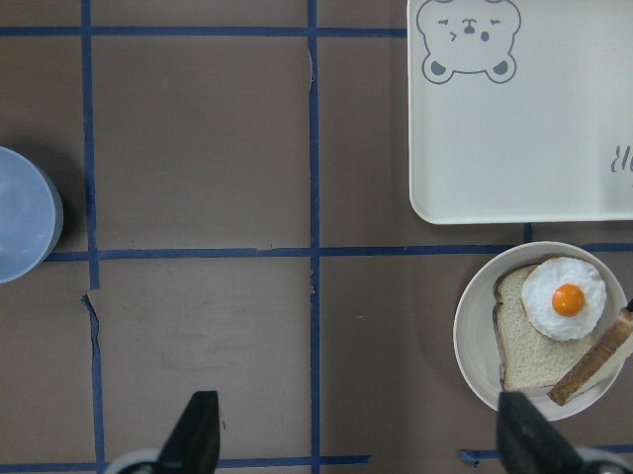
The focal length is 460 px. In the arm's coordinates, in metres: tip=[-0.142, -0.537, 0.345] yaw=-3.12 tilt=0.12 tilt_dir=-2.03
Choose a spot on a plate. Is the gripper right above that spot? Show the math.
Plate: at (473, 333)
Where the gripper would land: (316, 287)
Gap right in the picture ≈ 0.172 m
Gap up in the picture ≈ -0.054 m
Picture right, in the arm's axes = (cos(yaw), sin(yaw)) = (cos(-3.12), sin(-3.12)) = (-1.000, -0.022)
Picture up, in the arm's axes = (-sin(yaw), cos(yaw)) = (0.022, -1.000)
Move = gap right × picture right + gap up × picture up = 0.172 × (-1.000, -0.022) + (-0.054) × (0.022, -1.000) = (-0.173, 0.050) m
Target = tip + move = (-0.142, -0.537) + (-0.173, 0.050) = (-0.315, -0.487) m
Distance to move = √((-0.173)² + 0.050²) = 0.180 m
Lined up (within 0.02 m)? 0.180 ≥ 0.02, so no
